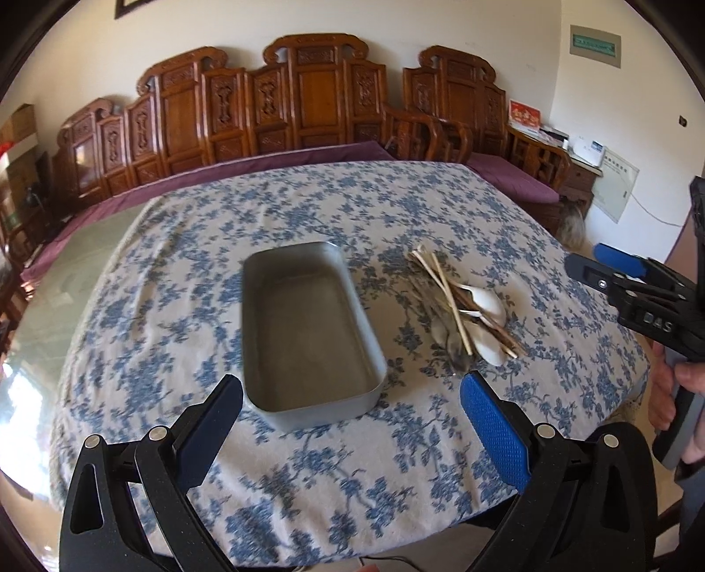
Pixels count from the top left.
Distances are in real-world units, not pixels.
The vector from the spot at (x=247, y=347) to the spot at (x=532, y=278) has a length of 44 cm.
From the viewpoint of this photo, the spot at (x=280, y=223) is 47 cm away.
The nearer to the camera, of the spot at (x=194, y=435) and the spot at (x=247, y=347), is the spot at (x=194, y=435).
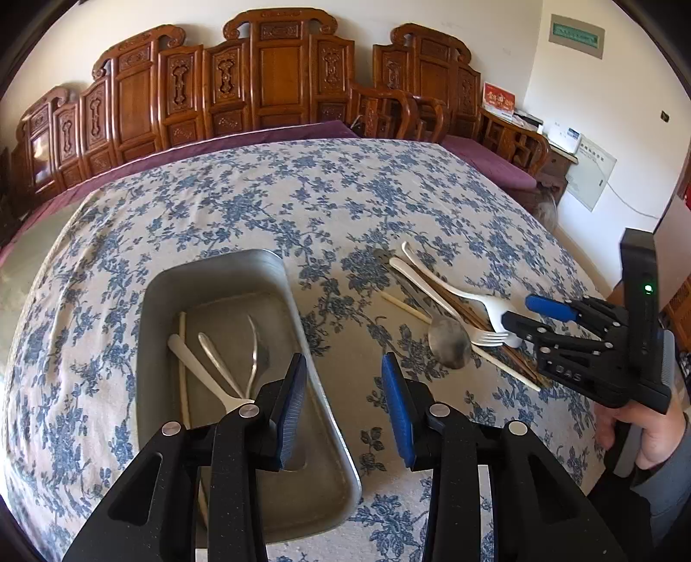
The vector from the spot at (x=231, y=279) to the spot at (x=230, y=174) has a length of 30 cm.
From the viewpoint of this photo, the spot at (x=221, y=387) is 18 cm away.
The nearer to the camera, of the spot at (x=230, y=174) and the spot at (x=260, y=319), is the spot at (x=260, y=319).
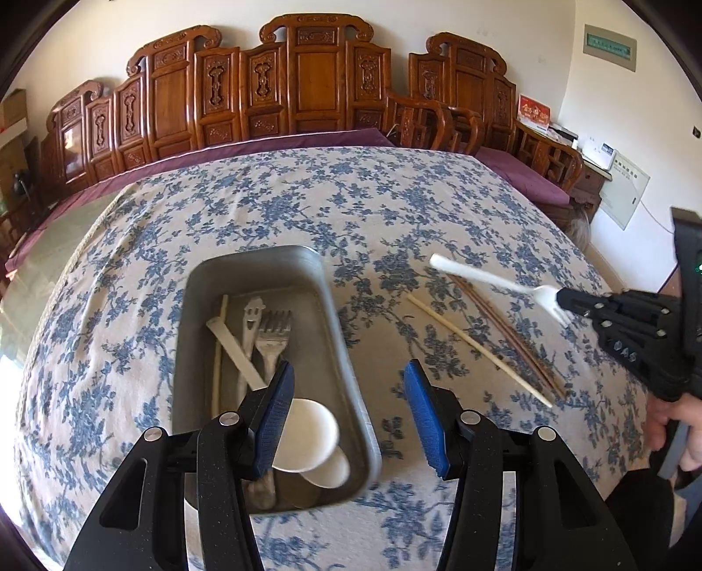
The vector from the spot at (x=336, y=482) to the spot at (x=377, y=93) has a length of 139 cm.
From the viewpoint of this photo, the spot at (x=445, y=399) is 9 cm away.
The nearer to the camera, of the spot at (x=377, y=93) and the spot at (x=336, y=482), is the spot at (x=336, y=482).
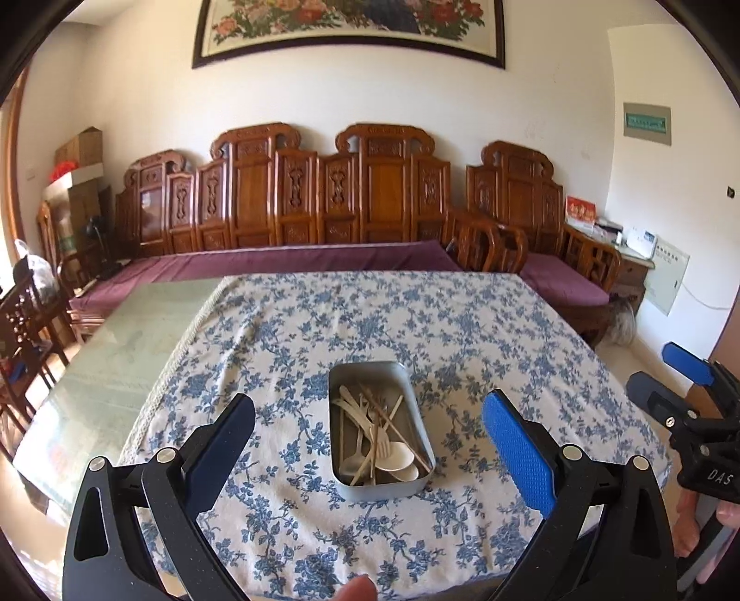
The vector from the spot at (x=480, y=165) to the spot at (x=396, y=458) has a length of 155 cm.
From the viewpoint of this photo, the spot at (x=480, y=165) is 134 cm away.
The nearer to the camera, of the spot at (x=383, y=389) and the spot at (x=407, y=489), is the spot at (x=407, y=489).
